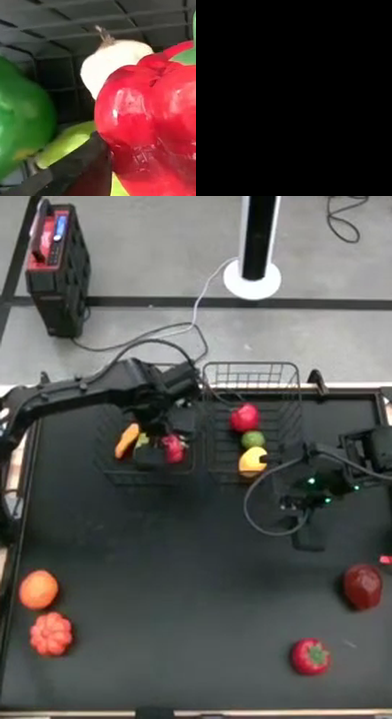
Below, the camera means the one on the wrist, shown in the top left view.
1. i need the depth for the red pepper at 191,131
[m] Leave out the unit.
0.077
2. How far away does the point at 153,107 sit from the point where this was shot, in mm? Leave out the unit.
83
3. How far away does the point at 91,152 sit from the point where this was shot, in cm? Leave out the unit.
8.9
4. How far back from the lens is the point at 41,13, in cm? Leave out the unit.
21.8
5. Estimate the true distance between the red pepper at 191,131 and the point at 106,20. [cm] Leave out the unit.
14.3
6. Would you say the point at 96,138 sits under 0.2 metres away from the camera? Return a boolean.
True
